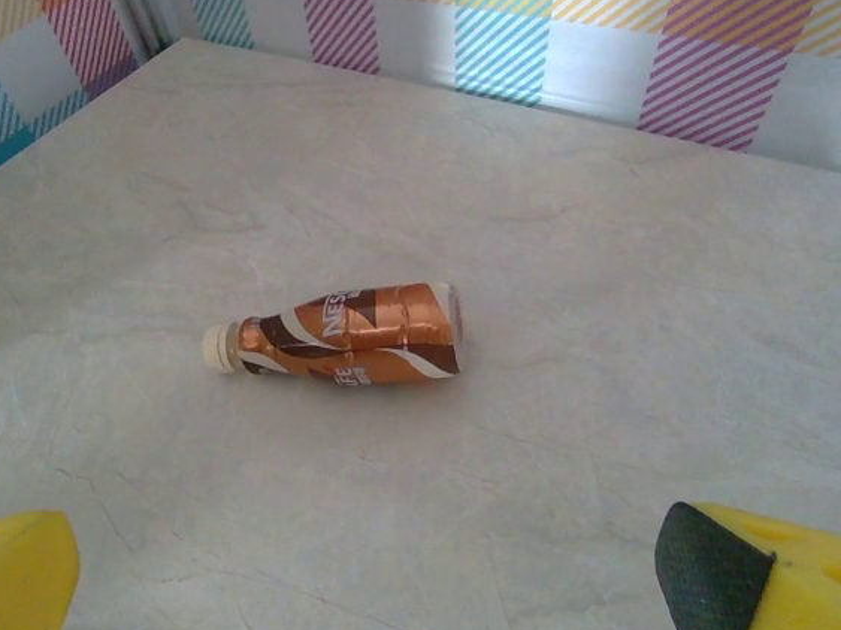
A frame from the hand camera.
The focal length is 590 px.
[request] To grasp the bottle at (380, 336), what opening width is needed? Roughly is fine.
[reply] 2 in
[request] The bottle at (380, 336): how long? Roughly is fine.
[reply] 6 in
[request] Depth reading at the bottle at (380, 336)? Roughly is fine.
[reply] 13 in
